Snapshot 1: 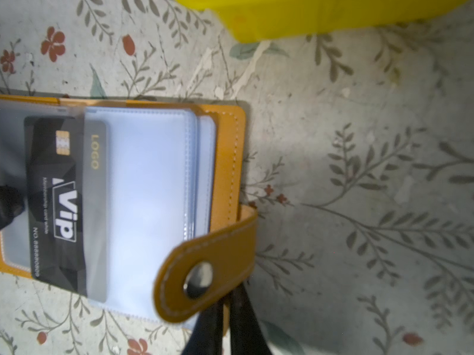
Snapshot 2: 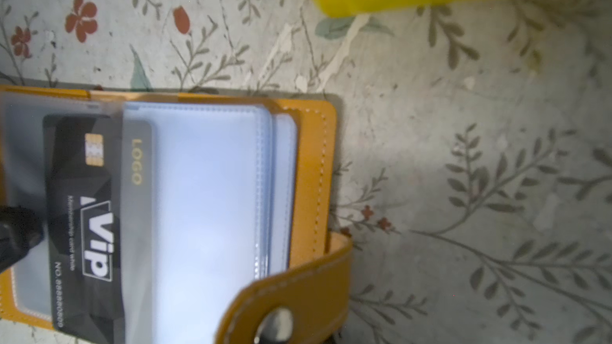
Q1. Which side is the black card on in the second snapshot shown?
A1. Left.

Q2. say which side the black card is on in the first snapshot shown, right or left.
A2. Left.

